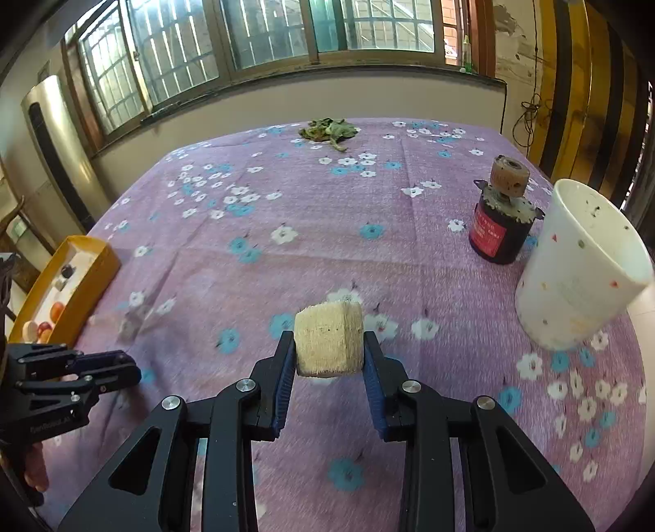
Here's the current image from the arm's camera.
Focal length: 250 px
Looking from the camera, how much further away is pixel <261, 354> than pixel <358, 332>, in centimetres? 7 centimetres
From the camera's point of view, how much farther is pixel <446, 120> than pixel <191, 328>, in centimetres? 74 centimetres
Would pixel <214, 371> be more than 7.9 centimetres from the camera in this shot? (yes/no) Yes
